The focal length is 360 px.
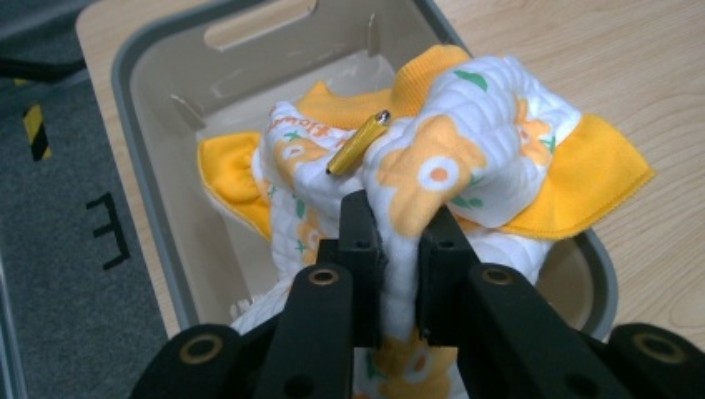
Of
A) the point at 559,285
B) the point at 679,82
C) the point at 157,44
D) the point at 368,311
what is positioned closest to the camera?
the point at 368,311

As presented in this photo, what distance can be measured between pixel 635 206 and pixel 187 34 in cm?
33.4

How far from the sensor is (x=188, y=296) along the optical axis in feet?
0.577

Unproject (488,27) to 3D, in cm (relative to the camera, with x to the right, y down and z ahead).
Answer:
(12.0, -15.0, 31.4)

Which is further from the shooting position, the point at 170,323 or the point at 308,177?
the point at 170,323

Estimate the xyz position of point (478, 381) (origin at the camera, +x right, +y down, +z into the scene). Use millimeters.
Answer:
(25, 36, 70)

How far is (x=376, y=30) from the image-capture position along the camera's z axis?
0.922ft

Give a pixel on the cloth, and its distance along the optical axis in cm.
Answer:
(433, 167), 8.8 cm

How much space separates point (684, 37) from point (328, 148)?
34.7 cm

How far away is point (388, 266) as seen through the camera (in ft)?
0.284

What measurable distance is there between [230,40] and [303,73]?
6.3 centimetres

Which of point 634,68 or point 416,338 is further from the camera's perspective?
point 634,68

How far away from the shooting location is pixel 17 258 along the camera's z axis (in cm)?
89.4

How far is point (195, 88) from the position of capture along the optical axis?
26.6cm

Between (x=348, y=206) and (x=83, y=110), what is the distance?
121.0cm

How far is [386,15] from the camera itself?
0.866ft

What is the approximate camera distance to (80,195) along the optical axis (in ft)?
3.053

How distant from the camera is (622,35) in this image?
0.305 metres
